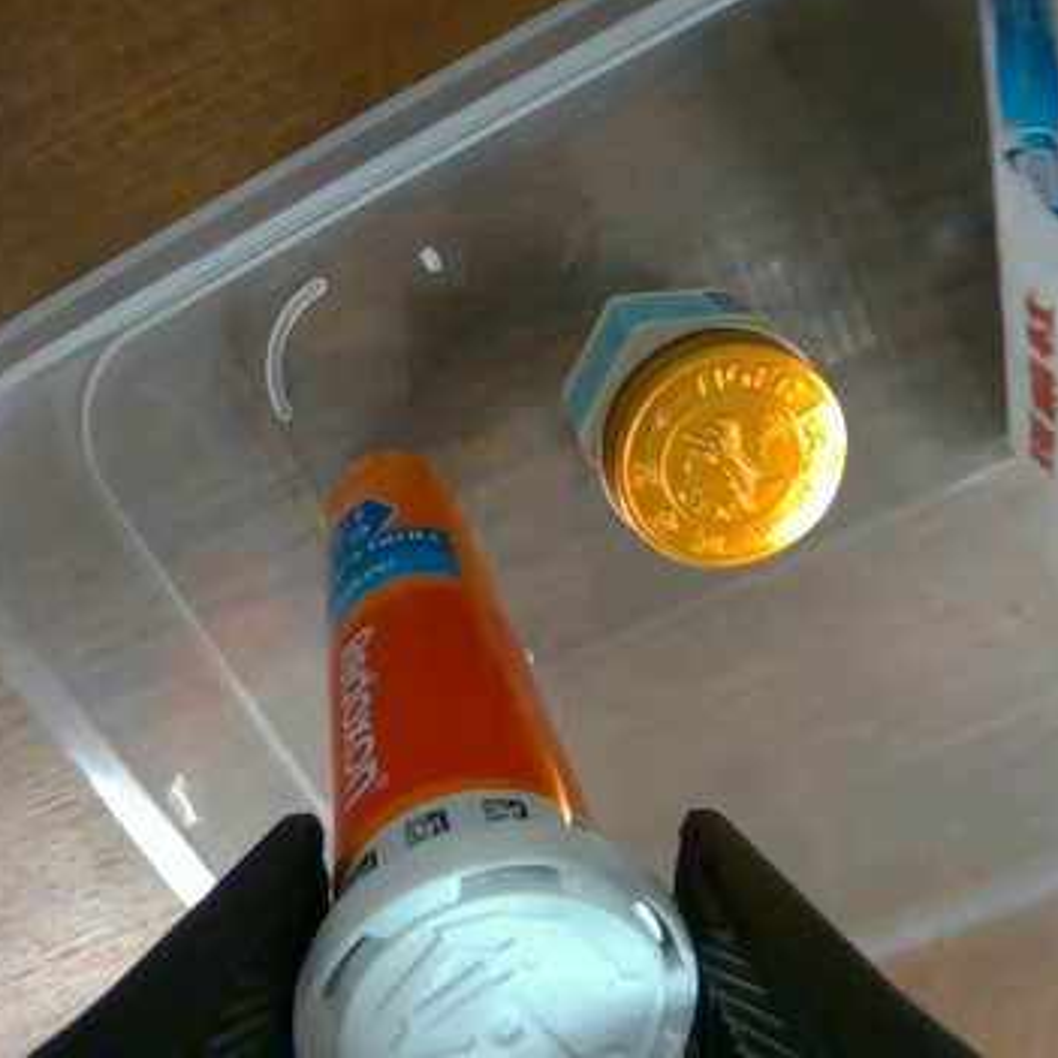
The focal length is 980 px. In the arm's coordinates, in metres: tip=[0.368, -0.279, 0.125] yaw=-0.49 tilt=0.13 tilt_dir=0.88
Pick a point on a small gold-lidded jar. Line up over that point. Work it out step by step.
Small gold-lidded jar: at (712, 420)
Spot straight below the gripper: (495, 475)
Gap right in the picture ~ 0.033 m
Gap up in the picture ~ 0.027 m
Picture right, in the arm's axes = (cos(yaw), sin(yaw)) = (cos(-0.49), sin(-0.49)) = (0.882, -0.471)
Picture up, in the arm's axes = (-sin(yaw), cos(yaw)) = (0.471, 0.882)
Move = gap right * picture right + gap up * picture up = 0.033 * (0.882, -0.471) + 0.027 * (0.471, 0.882) = (0.042, 0.008) m
Target = tip + move = (0.368, -0.279) + (0.042, 0.008) = (0.410, -0.271) m
Distance to move = sqrt(0.042**2 + 0.008**2) = 0.043 m
Already lined up (within 0.02 m)? 0.043 >= 0.02, so no
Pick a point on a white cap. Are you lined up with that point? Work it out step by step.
White cap: at (498, 947)
Spot straight below the gripper: (495, 475)
Gap right in the picture ~ -0.002 m
Gap up in the picture ~ 0.009 m, ignoring height (the point only appears below the landing spot because of the viewpoint)
Picture right, in the arm's axes = (cos(yaw), sin(yaw)) = (cos(-0.49), sin(-0.49)) = (0.882, -0.471)
Picture up, in the arm's axes = (-sin(yaw), cos(yaw)) = (0.471, 0.882)
Move = gap right * picture right + gap up * picture up = -0.002 * (0.882, -0.471) + 0.009 * (0.471, 0.882) = (0.002, 0.009) m
Target = tip + move = (0.368, -0.279) + (0.002, 0.009) = (0.370, -0.270) m
Distance to move = sqrt(0.002**2 + 0.009**2) = 0.009 m
Lined up (within 0.02 m)? 0.009 < 0.02, so yes
